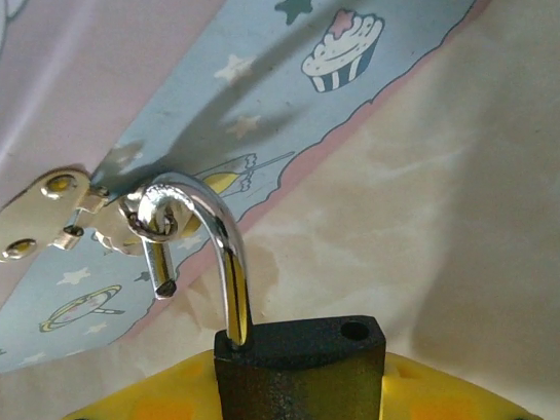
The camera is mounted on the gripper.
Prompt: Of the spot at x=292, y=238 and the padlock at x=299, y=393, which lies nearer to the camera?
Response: The padlock at x=299, y=393 sits closer.

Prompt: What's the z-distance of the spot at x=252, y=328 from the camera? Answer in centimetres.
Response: Somewhere near 7.8 centimetres.

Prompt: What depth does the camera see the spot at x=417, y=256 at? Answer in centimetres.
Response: Roughly 9.6 centimetres from the viewpoint.

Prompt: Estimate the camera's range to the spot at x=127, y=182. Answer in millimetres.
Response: 77 millimetres from the camera.

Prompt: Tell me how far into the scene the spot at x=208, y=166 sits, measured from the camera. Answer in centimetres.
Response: 8.8 centimetres or so.

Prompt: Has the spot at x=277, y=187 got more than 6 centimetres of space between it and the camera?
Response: yep

